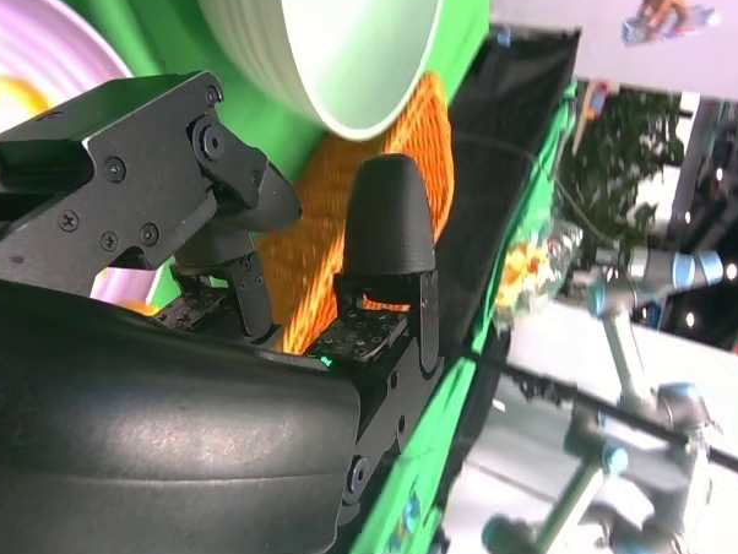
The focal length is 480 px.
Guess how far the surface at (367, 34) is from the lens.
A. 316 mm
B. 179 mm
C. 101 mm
A
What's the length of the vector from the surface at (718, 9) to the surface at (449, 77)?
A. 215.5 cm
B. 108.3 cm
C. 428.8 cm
A
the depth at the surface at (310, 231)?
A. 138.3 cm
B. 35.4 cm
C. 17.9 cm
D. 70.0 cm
B
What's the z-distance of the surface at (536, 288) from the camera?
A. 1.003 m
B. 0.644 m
A
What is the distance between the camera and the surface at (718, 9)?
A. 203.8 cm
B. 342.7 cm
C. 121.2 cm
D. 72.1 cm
A
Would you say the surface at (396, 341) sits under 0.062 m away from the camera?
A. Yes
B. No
B
